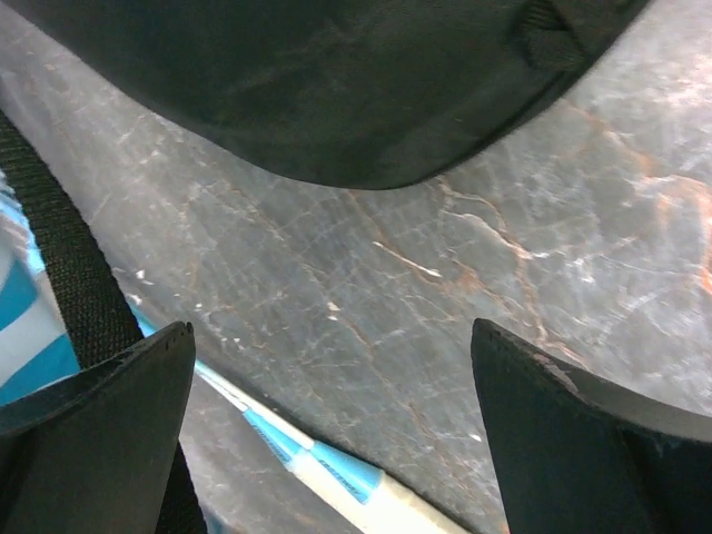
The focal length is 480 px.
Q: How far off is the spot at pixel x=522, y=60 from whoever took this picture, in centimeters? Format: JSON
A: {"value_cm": 12.6}
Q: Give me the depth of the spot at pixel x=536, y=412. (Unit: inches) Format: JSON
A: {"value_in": 3.9}
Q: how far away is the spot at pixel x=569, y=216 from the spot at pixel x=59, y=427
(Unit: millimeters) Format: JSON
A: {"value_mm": 177}
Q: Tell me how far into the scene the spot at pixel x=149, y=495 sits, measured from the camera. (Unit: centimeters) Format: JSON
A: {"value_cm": 10.8}
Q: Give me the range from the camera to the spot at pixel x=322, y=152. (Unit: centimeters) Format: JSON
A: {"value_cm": 17.0}
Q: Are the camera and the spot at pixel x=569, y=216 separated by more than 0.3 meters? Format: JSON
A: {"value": false}
